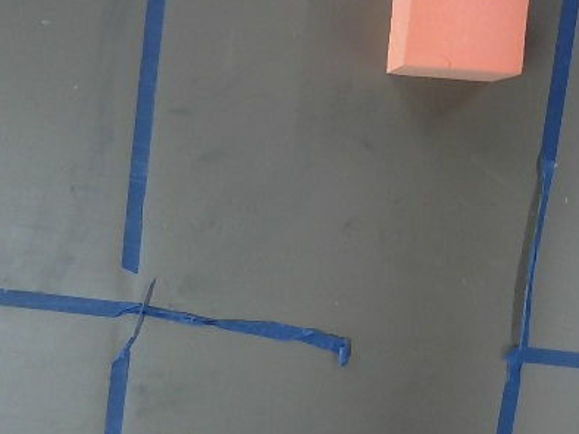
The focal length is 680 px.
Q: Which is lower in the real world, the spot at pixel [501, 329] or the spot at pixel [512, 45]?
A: the spot at pixel [501, 329]
